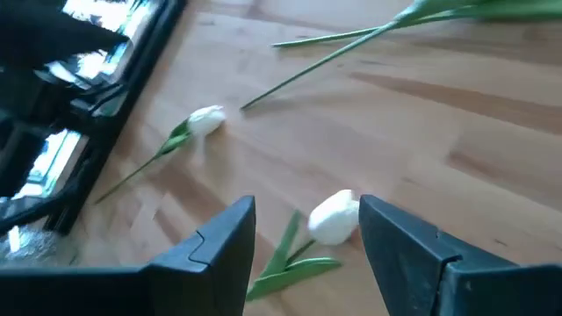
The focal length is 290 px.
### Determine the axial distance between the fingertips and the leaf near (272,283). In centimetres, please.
10.7

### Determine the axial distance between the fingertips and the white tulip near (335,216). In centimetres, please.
8.6

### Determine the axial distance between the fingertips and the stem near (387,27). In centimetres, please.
18.1

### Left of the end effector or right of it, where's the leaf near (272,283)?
left

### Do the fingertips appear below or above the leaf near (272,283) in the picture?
Above.

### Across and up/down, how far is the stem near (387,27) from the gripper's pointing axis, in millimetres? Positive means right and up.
(78, 76)

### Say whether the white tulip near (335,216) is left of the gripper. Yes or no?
No.

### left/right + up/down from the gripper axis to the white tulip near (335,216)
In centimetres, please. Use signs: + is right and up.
(2.5, -5.8)

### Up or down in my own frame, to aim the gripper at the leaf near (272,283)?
down

